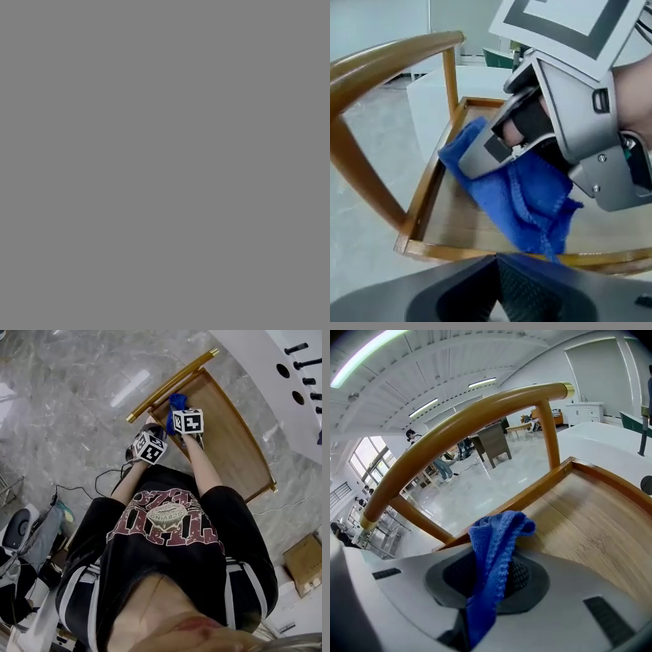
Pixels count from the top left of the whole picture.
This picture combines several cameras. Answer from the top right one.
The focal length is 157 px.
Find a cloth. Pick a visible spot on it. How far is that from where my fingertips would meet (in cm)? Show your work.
Where the fingertips would meet: pixel (505, 250), depth ≈ 11.0 cm
Cloth: pixel (517, 190), depth ≈ 13.8 cm
Forward = object depth - fingertip depth = 13.8 - 11.0 = 2.8 cm
Right of the fingertips ≈ 1.2 cm
Down from the fingertips ≈ -4.2 cm
Straight-line distance = √(forward² + right² + down²) = √(2.8² + 1.2² + (-4.2)²) = 5.2 cm
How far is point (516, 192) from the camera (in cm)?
13.8
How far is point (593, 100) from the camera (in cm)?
7.5
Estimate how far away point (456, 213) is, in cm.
15.5
